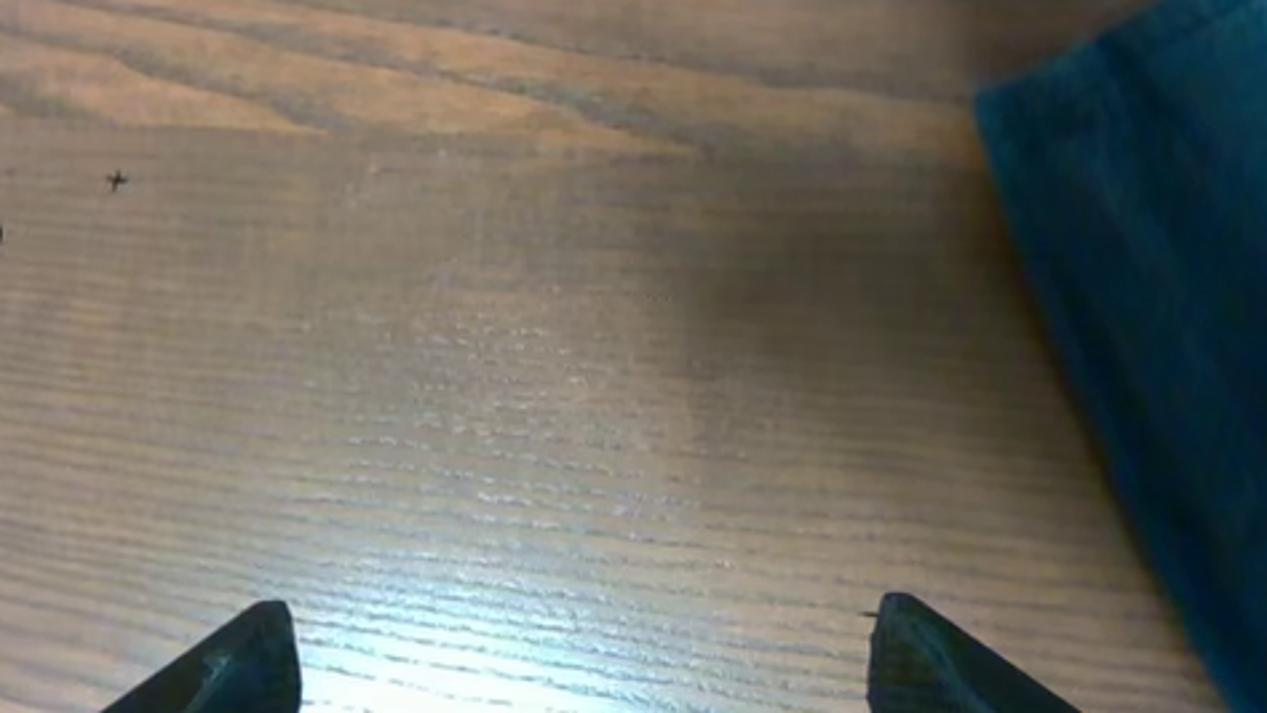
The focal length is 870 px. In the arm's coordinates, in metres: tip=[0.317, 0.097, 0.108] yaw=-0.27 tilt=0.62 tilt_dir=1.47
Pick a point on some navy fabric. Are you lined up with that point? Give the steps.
Navy fabric: at (1217, 145)
Spot straight below the gripper: (636, 581)
Error right in the picture ≈ 0.141 m
Error up in the picture ≈ 0.103 m
Picture right, in the arm's axes = (cos(yaw), sin(yaw)) = (cos(-0.27), sin(-0.27)) = (0.964, -0.267)
Picture up, in the arm's axes = (-sin(yaw), cos(yaw)) = (0.267, 0.964)
Move = error right × picture right + error up × picture up = 0.141 × (0.964, -0.267) + 0.103 × (0.267, 0.964) = (0.163, 0.062) m
Goal = tip + move = (0.317, 0.097) + (0.163, 0.062) = (0.480, 0.159) m
Length of the move = √(0.163² + 0.062²) = 0.174 m
Lined up (within 0.02 m)? 0.174 ≥ 0.02, so no
